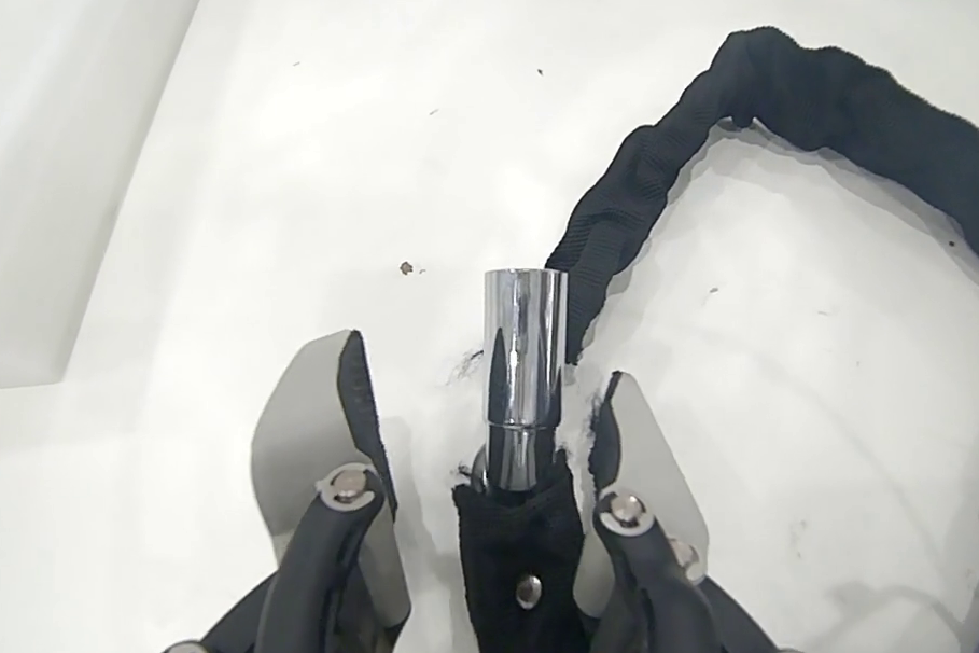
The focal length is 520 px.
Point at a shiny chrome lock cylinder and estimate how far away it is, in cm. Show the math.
Position in the image: (526, 332)
Edge pixels: (525, 268), (525, 491)
Span in the image = 491 - 268 = 223 px
Physical span ≈ 4.6 cm
Distance = focal length · physical span / span in the image = 520 · 4.6 / 223 = 10.7 cm
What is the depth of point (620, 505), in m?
0.088
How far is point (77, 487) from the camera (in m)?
0.154
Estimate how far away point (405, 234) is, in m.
0.180
